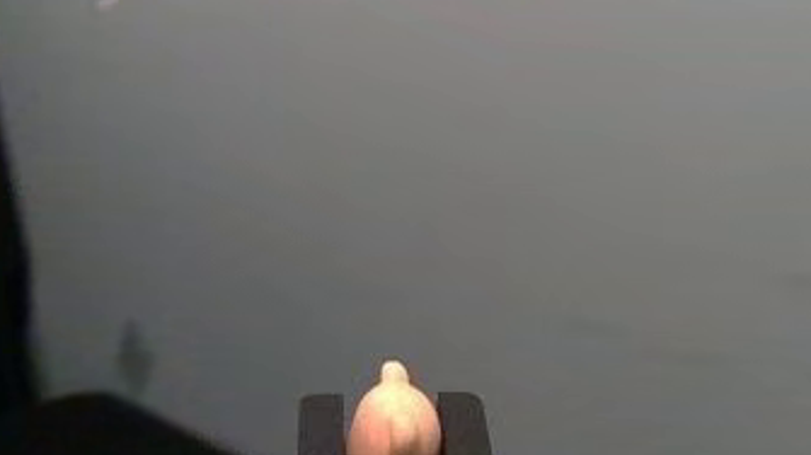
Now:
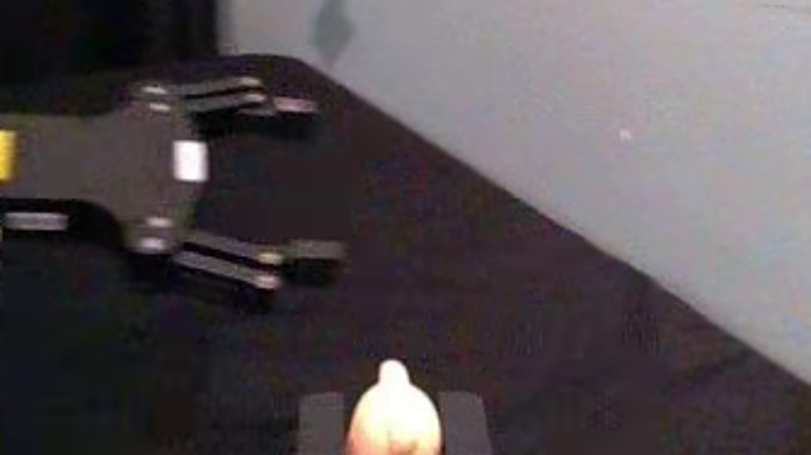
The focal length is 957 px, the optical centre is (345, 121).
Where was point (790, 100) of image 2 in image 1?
[499, 375]
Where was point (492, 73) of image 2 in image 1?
[275, 384]
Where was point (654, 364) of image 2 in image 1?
out of view
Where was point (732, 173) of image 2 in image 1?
hidden
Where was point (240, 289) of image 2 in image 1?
out of view
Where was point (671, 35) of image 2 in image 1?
[401, 332]
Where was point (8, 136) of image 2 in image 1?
out of view
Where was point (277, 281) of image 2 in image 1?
out of view
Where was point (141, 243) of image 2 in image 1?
out of view
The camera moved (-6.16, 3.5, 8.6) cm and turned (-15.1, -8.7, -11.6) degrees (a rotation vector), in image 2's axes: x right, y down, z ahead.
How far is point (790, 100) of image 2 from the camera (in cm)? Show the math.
In image 1: (499, 375)
Lens distortion: small
Corrected for the turn = (499, 375) rotated by (15.1, 8.7, 11.6) degrees = (614, 162)
Parallax in x = 614 - 790 = -176 px
Pixels from centre = 614 - 345 = 269 px
Depth = (focal length × move right - pixels from centre × move ahead) / parallax = (957 × (-6.16) - 269 × 8.6) / (-176) = (-5895.12 - 2313.4) / (-176) = -8208.52 / (-176) = 46.6 cm
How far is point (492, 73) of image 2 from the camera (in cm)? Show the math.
In image 1: (275, 384)
Lens distortion: small
Corrected for the turn = (275, 384) rotated by (15.1, 8.7, 11.6) degrees = (396, 122)
Parallax in x = 396 - 492 = -96 px
Pixels from centre = 396 - 345 = 51 px
Depth = (focal length × move right - pixels from centre × move ahead) / parallax = (957 × (-6.16) - 51 × 8.6) / (-96) = (-5895.12 - 438.6) / (-96) = -6333.72 / (-96) = 66.0 cm
